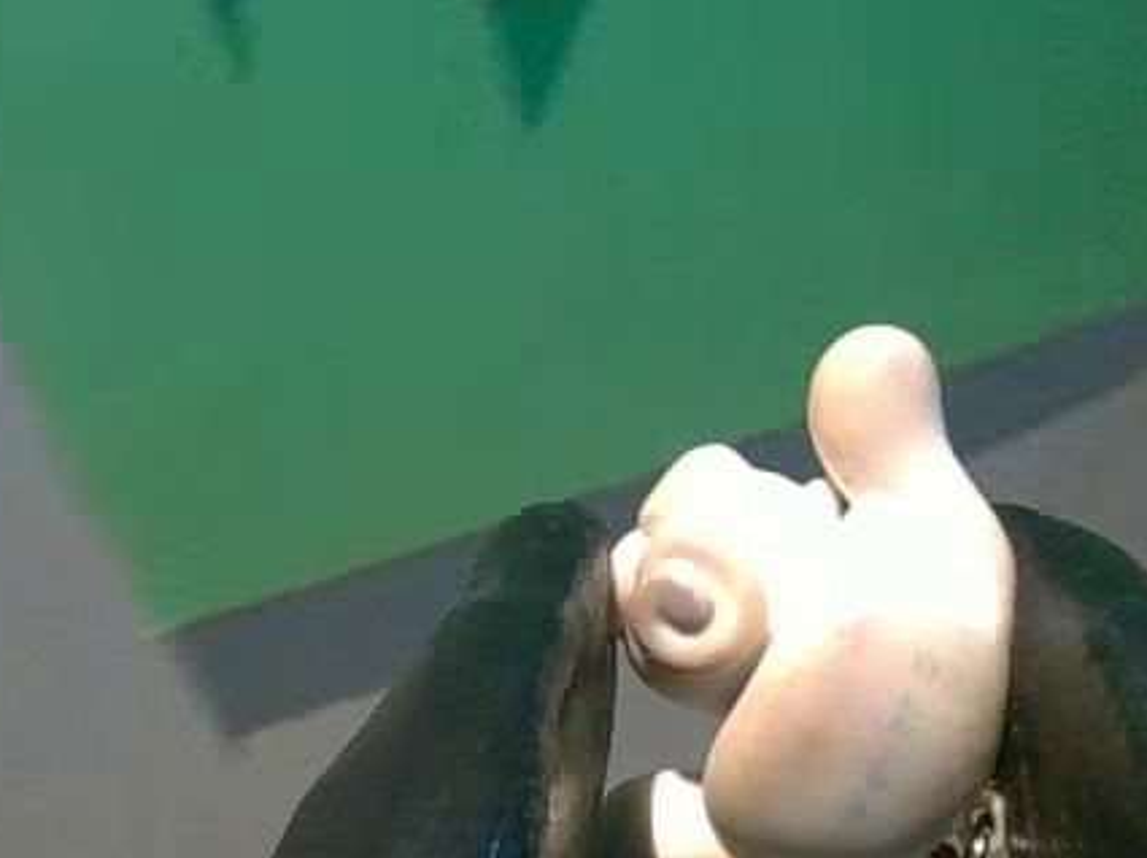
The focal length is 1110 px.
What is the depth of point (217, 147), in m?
0.312
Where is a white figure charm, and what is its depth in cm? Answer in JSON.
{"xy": [835, 619], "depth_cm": 8.1}
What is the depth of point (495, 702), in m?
0.067
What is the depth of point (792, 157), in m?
0.387
